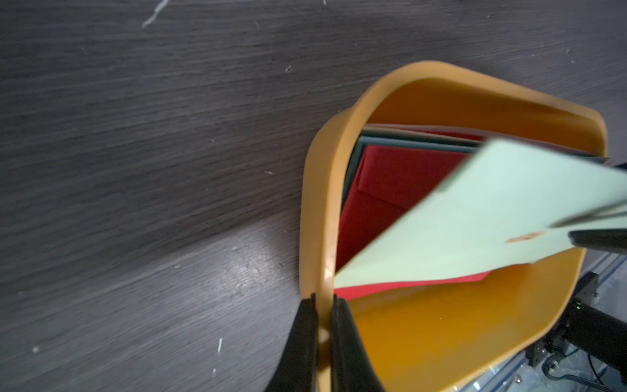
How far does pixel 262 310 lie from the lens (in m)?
0.14

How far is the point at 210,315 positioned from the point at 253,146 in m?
0.10

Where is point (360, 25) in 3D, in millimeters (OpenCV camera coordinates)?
(26, -95, 136)

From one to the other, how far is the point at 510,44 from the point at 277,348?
304 millimetres

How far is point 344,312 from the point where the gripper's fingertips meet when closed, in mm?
22

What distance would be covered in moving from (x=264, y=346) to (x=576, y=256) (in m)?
0.25

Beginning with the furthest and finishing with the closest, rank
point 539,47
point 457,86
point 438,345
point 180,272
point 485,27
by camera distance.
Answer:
point 539,47 > point 485,27 > point 438,345 > point 180,272 > point 457,86

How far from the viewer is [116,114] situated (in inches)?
3.84

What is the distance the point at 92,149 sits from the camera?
3.80 inches

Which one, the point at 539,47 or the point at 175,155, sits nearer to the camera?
the point at 175,155

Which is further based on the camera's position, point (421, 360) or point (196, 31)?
point (421, 360)

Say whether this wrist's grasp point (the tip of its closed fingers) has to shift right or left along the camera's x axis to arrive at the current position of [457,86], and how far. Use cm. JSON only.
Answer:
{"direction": "right", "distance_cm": 5.7}

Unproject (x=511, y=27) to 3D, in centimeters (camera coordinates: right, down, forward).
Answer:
(17.0, -13.3, 19.2)

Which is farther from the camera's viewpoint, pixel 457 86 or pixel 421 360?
pixel 421 360

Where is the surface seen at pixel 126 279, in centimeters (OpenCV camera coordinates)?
(-9.7, 4.2, 11.0)

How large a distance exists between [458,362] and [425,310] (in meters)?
0.03

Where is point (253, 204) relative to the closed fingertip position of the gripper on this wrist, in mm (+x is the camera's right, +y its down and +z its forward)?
(-38, -42, 34)

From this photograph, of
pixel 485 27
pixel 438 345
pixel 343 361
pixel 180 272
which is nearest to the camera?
pixel 343 361

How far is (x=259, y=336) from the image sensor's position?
146 mm

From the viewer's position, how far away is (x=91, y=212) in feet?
0.33

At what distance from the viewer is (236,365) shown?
0.14 metres

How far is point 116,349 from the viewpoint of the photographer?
11.4cm

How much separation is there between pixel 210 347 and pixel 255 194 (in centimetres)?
9.3

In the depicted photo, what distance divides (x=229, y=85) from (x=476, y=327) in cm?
22.6

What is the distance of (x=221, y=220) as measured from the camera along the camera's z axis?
124 millimetres

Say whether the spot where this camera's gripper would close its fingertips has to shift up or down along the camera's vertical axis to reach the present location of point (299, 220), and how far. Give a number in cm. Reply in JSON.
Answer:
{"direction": "up", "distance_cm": 3.2}

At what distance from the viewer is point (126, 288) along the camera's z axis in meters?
0.11
